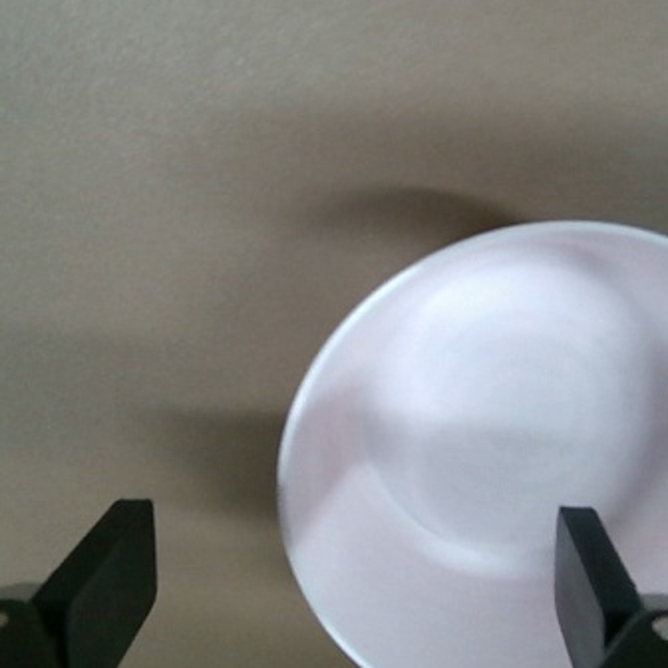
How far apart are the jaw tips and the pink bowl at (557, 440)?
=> The pink bowl at (557, 440) is located 6.6 cm from the end effector's fingertips.
